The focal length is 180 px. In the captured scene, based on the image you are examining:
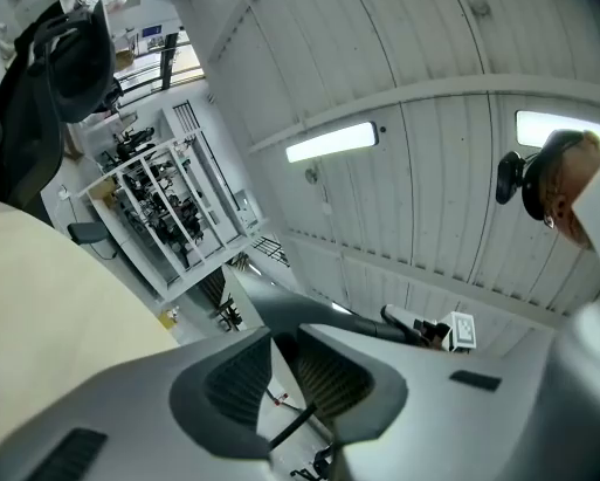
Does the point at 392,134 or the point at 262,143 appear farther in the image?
the point at 262,143

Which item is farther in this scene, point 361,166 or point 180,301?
point 180,301

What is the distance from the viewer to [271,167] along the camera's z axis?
316.9 cm

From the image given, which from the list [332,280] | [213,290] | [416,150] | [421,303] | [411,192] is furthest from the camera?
[213,290]

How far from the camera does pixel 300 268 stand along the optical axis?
4.660m

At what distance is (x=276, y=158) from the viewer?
2.907m

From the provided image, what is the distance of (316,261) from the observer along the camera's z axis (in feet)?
13.371

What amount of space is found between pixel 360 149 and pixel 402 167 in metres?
0.494

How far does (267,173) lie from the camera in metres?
3.418

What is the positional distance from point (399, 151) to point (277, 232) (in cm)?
296.6

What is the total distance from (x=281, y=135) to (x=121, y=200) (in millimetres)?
2858

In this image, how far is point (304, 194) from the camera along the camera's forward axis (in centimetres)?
299.1

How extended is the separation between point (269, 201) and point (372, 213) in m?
2.233

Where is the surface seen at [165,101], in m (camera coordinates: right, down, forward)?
(-4.842, -5.203, 4.405)

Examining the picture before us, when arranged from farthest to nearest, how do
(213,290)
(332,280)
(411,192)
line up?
(213,290) > (332,280) > (411,192)

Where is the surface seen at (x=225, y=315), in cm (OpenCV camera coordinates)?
(-222.2, 227.9, 481.3)

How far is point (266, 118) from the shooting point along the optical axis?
7.997ft

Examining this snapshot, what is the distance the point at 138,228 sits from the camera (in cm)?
227.6

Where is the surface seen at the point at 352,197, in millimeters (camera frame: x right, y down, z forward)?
(702, -571, 2285)

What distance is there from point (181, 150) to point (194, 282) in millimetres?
2199

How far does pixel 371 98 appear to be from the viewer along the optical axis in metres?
1.192

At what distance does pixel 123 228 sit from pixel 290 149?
2715 millimetres

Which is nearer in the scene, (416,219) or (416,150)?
(416,150)
